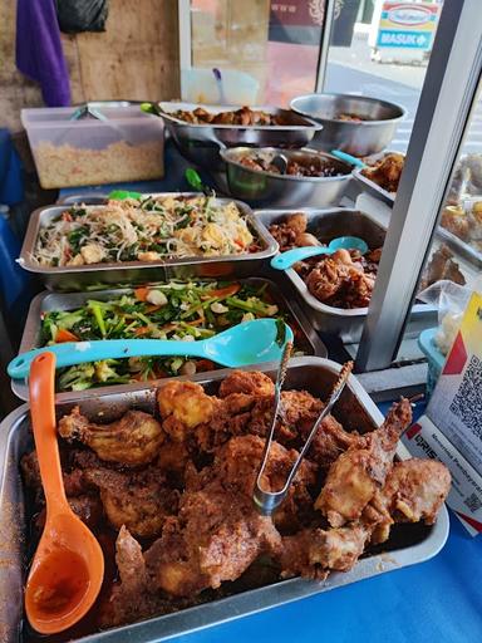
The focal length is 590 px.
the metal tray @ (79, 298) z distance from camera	704 millimetres
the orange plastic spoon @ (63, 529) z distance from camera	443 millimetres
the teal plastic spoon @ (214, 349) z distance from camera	586 millimetres
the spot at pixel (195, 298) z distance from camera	710 millimetres
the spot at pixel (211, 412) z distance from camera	483 millimetres
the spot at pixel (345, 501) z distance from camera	419 millimetres
